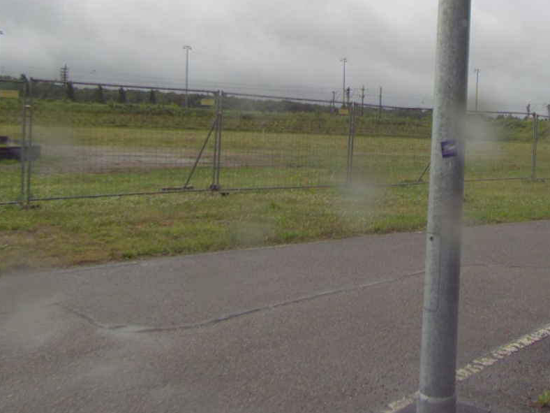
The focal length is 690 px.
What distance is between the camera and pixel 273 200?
1130 cm

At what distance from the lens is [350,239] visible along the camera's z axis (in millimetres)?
8365

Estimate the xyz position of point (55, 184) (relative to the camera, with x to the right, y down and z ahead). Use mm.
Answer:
(-4550, -470, 15499)

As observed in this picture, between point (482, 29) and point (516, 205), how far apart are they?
963 cm

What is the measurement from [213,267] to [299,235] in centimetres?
189

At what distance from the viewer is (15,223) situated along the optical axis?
9.28 m

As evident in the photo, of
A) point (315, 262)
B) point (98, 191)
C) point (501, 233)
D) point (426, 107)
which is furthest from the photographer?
point (426, 107)

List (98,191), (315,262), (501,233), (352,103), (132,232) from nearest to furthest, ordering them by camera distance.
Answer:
1. (315,262)
2. (132,232)
3. (501,233)
4. (98,191)
5. (352,103)

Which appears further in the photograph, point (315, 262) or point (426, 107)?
point (426, 107)

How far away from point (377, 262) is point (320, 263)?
600mm

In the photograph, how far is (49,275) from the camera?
20.6 ft

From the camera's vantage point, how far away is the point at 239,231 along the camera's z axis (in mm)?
8110

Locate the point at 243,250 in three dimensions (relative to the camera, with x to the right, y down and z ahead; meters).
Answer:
(-0.31, 0.44, 7.48)

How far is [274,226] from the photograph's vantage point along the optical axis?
8765mm

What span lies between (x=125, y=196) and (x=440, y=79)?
1075cm

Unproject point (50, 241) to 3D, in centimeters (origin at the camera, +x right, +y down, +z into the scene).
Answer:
(-233, 34, 782)

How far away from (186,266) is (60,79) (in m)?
6.07

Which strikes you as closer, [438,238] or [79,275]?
[79,275]

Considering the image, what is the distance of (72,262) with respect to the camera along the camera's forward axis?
688cm

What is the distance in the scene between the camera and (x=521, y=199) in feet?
42.1

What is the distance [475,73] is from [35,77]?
9563mm

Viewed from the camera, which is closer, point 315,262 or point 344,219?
point 315,262

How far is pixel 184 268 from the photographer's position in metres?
6.57
